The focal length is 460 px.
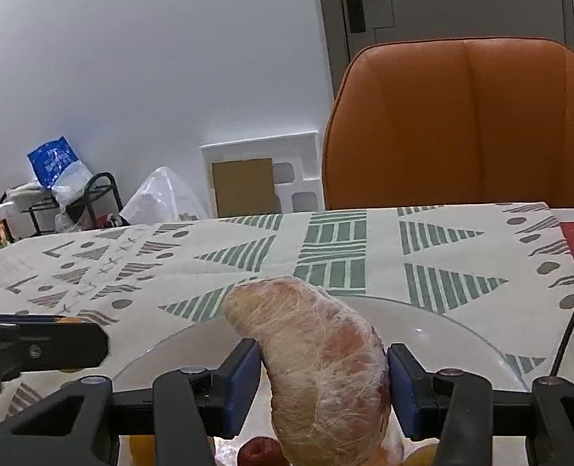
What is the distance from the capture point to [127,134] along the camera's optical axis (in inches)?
71.75

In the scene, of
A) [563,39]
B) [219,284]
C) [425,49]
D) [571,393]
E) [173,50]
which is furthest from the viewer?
[173,50]

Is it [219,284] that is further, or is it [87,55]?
[87,55]

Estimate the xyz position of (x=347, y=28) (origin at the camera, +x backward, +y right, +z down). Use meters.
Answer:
(-1.461, 0.199, -0.704)

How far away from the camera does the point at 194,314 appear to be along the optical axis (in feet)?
1.09

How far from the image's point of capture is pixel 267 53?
5.130 feet

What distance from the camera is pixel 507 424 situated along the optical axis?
0.08 meters

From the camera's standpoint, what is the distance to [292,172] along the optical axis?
1.71 m

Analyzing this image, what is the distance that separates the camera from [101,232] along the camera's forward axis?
0.54m

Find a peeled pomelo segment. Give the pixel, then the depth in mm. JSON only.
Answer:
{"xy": [319, 370], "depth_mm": 121}

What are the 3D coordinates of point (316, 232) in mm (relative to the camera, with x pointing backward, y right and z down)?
(-428, 27, -1)

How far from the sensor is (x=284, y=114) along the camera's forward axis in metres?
1.65

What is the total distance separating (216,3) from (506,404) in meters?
1.71

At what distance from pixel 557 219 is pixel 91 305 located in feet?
1.33

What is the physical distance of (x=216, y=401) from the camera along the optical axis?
0.09 m

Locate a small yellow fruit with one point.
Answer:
(421,460)

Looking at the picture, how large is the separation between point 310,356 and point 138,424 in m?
0.06

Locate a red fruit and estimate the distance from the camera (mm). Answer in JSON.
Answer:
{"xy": [259, 456], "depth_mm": 179}

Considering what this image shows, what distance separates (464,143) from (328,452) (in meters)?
0.61

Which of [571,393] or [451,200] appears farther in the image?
[451,200]
